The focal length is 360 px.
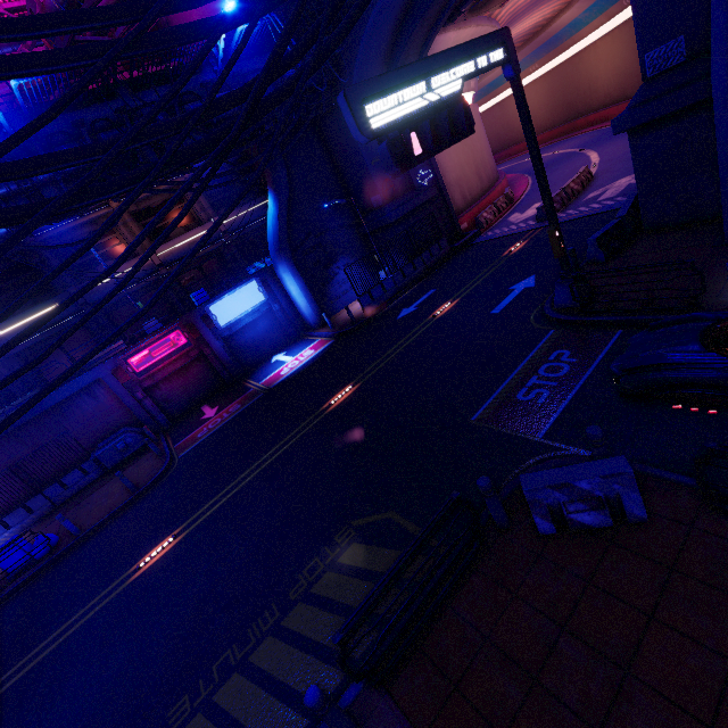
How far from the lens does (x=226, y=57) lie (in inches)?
569

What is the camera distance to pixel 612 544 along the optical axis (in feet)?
17.0

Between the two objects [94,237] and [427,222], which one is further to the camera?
[427,222]

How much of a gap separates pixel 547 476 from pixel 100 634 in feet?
36.2

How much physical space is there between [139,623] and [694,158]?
19799 mm

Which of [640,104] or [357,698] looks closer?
[357,698]

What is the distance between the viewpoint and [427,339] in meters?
14.5

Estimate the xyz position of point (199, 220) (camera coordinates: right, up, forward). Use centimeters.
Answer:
(-1194, 1045, 2644)

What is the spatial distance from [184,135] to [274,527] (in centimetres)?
899

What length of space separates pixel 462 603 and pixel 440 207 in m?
24.0

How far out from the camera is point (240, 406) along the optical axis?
59.8ft

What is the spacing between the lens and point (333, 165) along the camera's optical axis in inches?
915

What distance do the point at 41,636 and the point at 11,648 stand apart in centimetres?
109

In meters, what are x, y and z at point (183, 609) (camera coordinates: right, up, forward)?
(-4.13, -5.61, 8.34)

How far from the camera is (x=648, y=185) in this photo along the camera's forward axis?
1216 centimetres

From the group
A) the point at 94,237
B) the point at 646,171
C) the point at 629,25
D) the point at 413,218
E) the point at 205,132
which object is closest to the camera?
the point at 94,237

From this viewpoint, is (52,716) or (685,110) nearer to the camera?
(52,716)

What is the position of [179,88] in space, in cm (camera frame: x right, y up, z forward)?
(-94, 140, 185)

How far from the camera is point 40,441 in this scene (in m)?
17.9

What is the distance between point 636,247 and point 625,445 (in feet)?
29.6

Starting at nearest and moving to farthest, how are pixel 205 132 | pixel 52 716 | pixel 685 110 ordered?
pixel 52 716 < pixel 685 110 < pixel 205 132

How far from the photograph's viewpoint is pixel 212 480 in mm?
12984

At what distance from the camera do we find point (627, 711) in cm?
381
